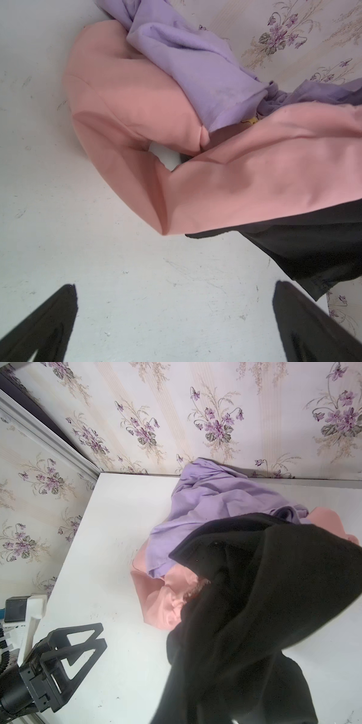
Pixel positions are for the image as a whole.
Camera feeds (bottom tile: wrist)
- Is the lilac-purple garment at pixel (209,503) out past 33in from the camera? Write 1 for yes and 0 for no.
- 0
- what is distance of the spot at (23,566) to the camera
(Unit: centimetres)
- Depth: 67.8cm.
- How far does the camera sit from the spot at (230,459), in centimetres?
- The camera is 50.5cm from the spot at (230,459).
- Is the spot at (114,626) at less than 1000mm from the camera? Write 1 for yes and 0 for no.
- 1
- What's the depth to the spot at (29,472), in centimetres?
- It's about 64.6cm away.
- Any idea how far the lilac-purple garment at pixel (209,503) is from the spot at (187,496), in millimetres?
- About 69mm.
